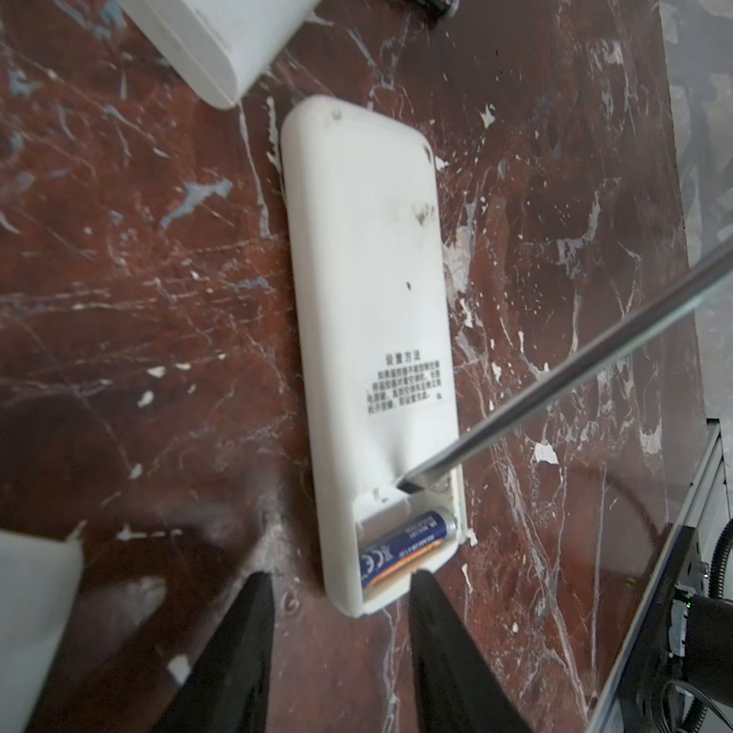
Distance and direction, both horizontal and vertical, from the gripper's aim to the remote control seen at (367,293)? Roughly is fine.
right 8 mm / up 50 mm
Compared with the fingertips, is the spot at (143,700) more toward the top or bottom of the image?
bottom
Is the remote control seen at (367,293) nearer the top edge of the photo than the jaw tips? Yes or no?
yes
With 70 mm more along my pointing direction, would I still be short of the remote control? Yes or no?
no
